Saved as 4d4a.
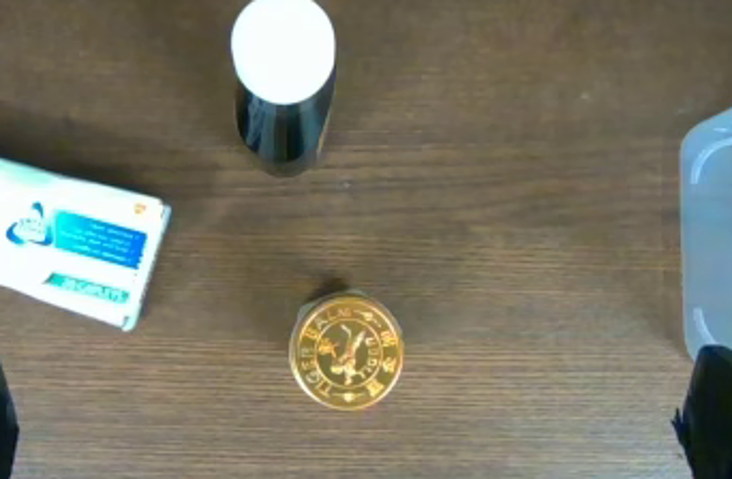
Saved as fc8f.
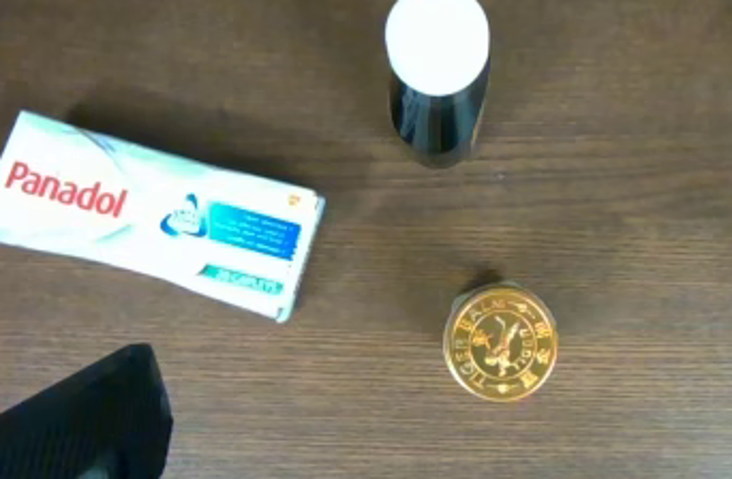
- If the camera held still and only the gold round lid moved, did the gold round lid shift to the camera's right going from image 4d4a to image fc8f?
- Yes.
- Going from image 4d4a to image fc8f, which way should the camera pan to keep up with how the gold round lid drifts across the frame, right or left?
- Right.
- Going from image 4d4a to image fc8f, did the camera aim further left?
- Yes.
